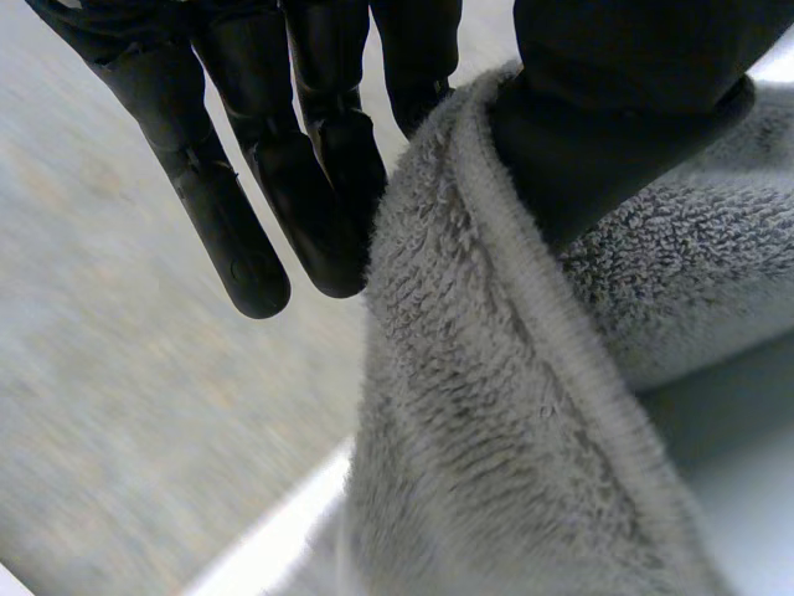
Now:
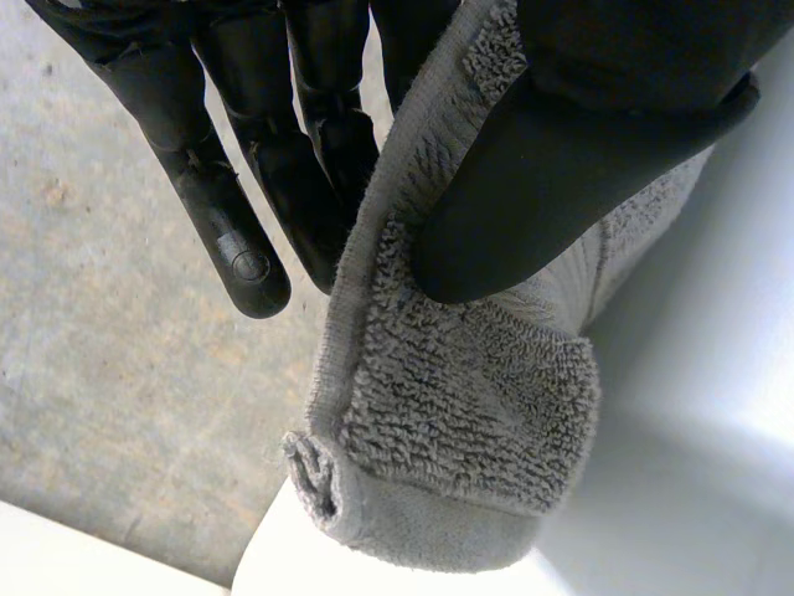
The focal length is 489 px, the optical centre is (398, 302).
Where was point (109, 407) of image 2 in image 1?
[69, 409]
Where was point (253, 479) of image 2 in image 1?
[195, 540]
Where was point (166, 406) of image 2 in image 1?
[130, 426]
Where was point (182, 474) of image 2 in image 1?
[119, 509]
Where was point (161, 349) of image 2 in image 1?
[146, 362]
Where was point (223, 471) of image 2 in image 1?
[165, 519]
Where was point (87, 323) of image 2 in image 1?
[80, 312]
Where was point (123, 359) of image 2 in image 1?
[103, 361]
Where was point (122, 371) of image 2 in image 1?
[97, 374]
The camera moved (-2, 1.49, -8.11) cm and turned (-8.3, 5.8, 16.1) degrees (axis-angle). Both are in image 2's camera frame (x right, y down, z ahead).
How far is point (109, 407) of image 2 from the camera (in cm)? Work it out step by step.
Match in image 1: (69, 409)
Lens distortion: small
Corrected for the turn = (69, 409) rotated by (8.3, -5.8, -16.1) degrees = (41, 439)
Parallax in x = 41 - 109 = -68 px
Pixels from centre = 41 - 398 = -357 px
Depth = (focal length * move right - pixels from centre * move ahead) / parallax = (489 * (-2) - (-357) * (-8.11)) / (-68) = (-978 - 2895.27) / (-68) = -3873.27 / (-68) = 57.0 cm
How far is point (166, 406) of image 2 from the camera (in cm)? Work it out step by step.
Match in image 1: (130, 426)
Lens distortion: small
Corrected for the turn = (130, 426) rotated by (8.3, -5.8, -16.1) degrees = (111, 436)
Parallax in x = 111 - 166 = -55 px
Pixels from centre = 111 - 398 = -287 px
Depth = (focal length * move right - pixels from centre * move ahead) / parallax = (489 * (-2) - (-287) * (-8.11)) / (-55) = (-978 - 2327.57) / (-55) = -3305.57 / (-55) = 60.1 cm
